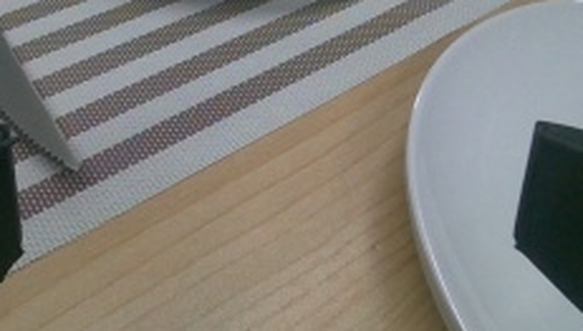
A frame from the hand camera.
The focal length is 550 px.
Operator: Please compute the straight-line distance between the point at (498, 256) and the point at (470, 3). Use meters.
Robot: It comes to 0.132 m.
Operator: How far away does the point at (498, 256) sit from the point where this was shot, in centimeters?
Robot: Estimated at 17.7 cm.
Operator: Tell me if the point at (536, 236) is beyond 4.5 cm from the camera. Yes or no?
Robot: yes
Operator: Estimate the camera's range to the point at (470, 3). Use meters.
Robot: Looks like 0.260 m.
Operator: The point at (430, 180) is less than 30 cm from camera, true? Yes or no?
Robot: yes
